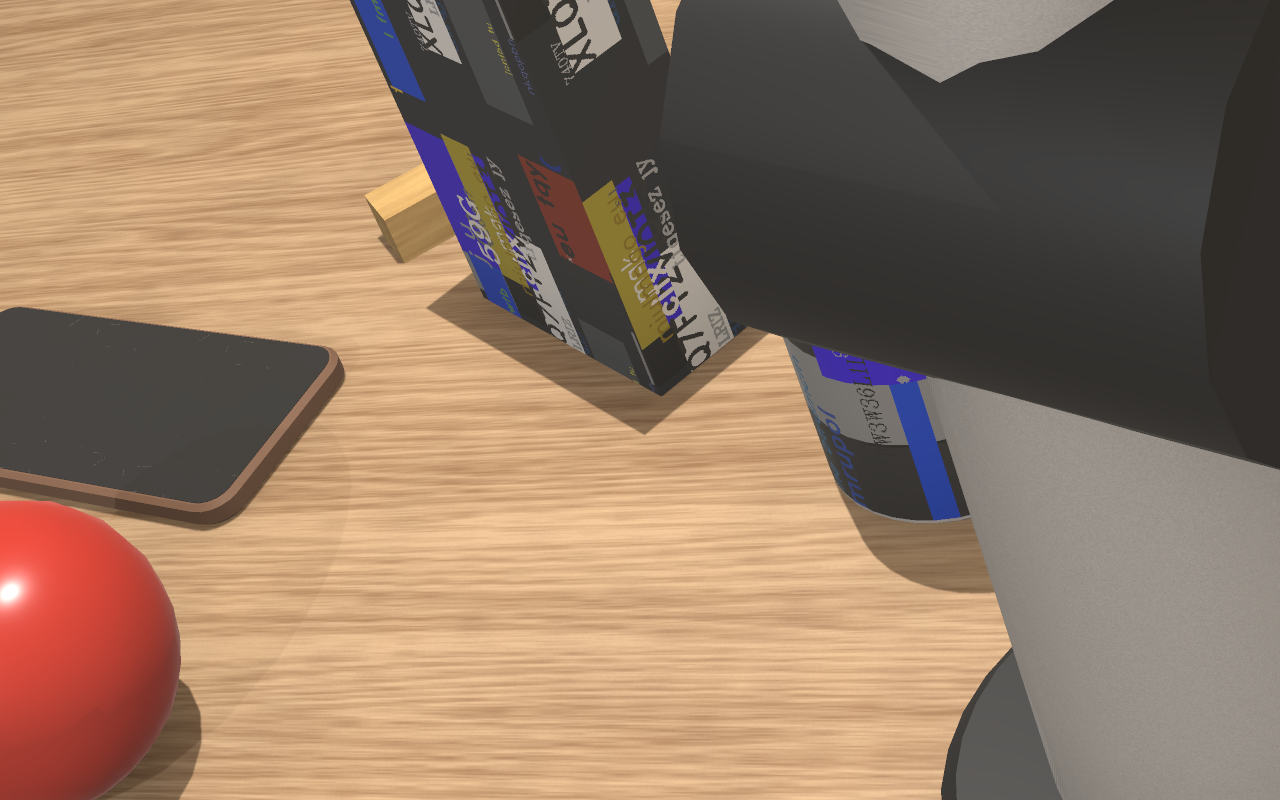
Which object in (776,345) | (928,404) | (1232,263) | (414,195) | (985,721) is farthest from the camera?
(414,195)

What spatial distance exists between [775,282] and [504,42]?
0.24 m

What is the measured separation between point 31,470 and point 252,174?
0.488 ft

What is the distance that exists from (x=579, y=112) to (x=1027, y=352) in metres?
0.28

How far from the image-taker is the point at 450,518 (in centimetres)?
68.9

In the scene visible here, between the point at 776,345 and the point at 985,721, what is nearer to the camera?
the point at 985,721

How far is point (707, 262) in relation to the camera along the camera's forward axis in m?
0.42

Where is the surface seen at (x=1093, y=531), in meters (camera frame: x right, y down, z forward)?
(0.075, 0.022, 0.424)

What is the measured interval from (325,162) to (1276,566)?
477mm

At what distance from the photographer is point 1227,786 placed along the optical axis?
461mm

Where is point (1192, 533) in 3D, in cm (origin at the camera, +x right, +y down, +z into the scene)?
(9.1, 2.2, 42.1)

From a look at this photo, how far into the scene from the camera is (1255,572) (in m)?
0.43

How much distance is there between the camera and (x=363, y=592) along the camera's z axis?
2.221 feet

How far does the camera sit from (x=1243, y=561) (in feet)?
1.40

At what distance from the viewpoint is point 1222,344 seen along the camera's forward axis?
1.176 ft

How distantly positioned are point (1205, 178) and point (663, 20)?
513 millimetres

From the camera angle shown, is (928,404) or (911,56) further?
(928,404)

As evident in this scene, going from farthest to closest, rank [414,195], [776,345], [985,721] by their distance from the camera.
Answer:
[414,195] > [776,345] > [985,721]

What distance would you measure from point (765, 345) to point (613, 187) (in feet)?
0.23

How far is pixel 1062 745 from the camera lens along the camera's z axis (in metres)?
0.48

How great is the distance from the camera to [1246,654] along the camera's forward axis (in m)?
0.44

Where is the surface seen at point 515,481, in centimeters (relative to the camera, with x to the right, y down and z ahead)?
(-3.4, 2.2, 69.2)
